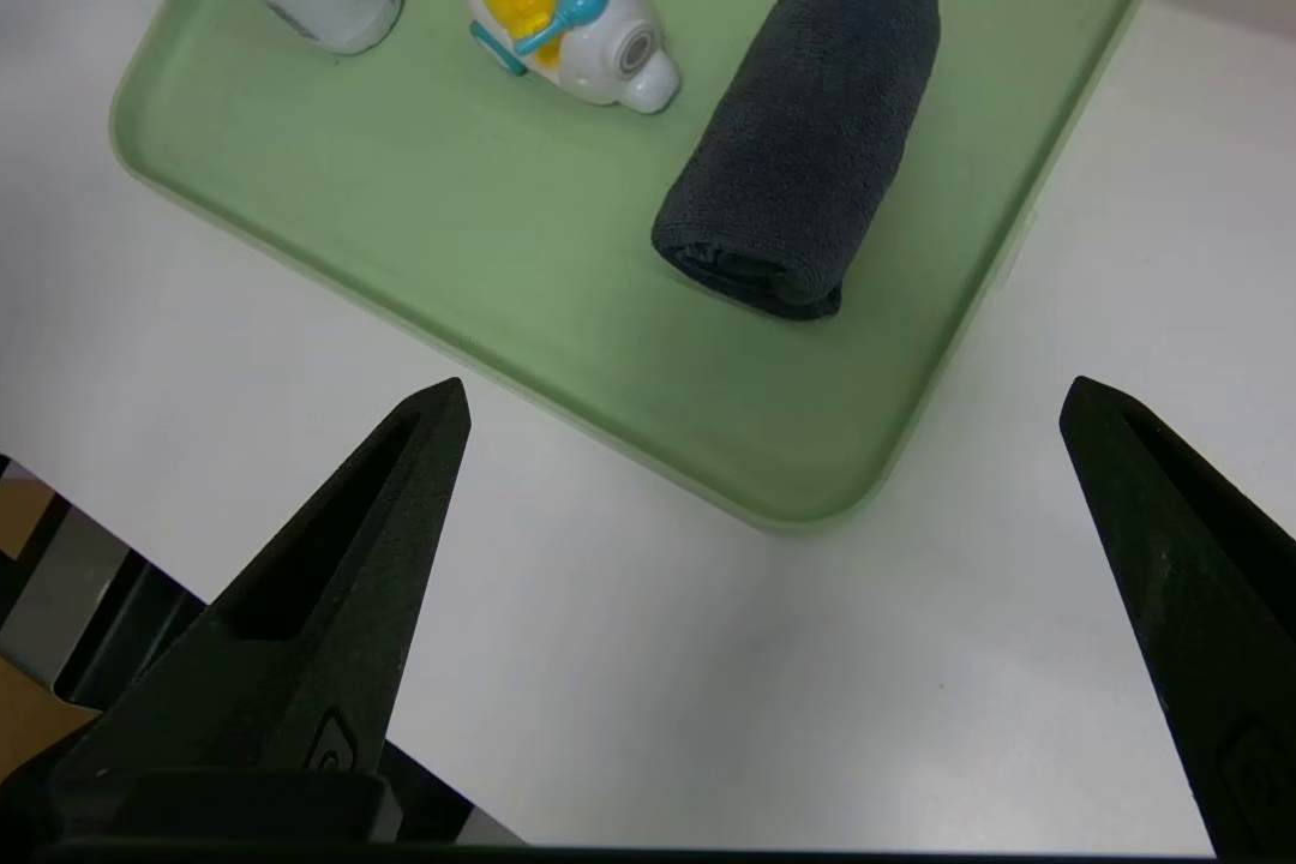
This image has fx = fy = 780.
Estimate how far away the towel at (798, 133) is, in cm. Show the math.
Actual span ≈ 6.1 cm
Endpoints: (721, 101), (894, 174)
Span in pixels = √((894 - 721)² + (174 - 101)²) = 188 px
Depth = focal length · actual span / span in pixels = 780 · 6.1 / 188 = 25.3 cm
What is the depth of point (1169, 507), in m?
0.089
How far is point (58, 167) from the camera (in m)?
0.369
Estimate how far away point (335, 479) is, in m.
0.092
